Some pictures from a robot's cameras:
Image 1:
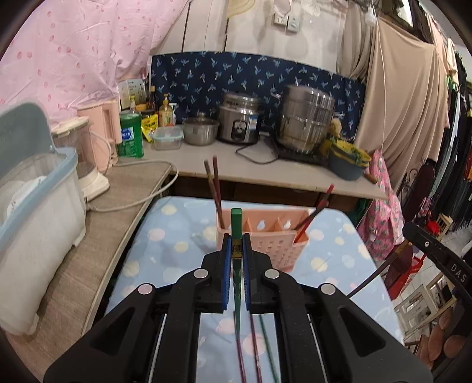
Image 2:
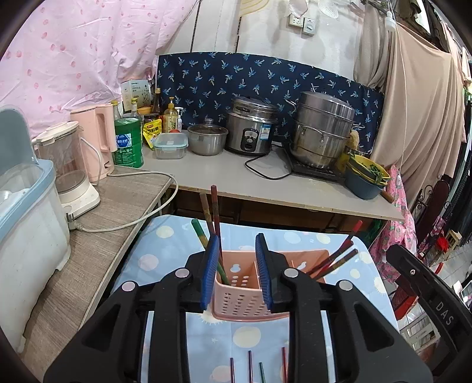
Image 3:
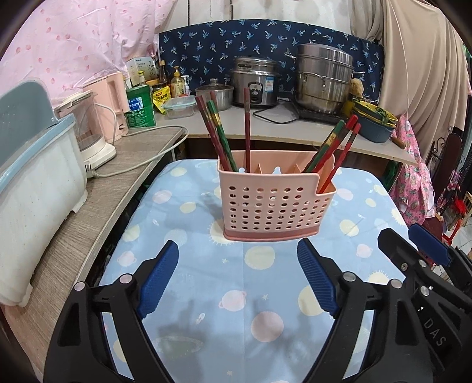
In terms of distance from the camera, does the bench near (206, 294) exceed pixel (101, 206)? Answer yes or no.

No

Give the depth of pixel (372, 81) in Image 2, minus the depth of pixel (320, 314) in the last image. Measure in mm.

552mm

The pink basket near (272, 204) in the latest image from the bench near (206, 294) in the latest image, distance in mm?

172mm

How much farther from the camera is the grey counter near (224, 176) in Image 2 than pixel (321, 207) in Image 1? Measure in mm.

320mm

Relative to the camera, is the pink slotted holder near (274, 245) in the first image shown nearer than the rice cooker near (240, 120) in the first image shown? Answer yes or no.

Yes

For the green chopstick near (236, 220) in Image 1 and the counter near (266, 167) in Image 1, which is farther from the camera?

The counter

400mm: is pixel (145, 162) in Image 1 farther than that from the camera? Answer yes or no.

Yes

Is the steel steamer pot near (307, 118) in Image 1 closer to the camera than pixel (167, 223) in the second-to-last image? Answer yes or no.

No

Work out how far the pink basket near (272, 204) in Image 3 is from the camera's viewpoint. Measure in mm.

265mm

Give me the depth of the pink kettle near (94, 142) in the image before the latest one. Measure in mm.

415mm

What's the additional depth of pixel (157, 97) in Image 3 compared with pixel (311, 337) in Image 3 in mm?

605mm

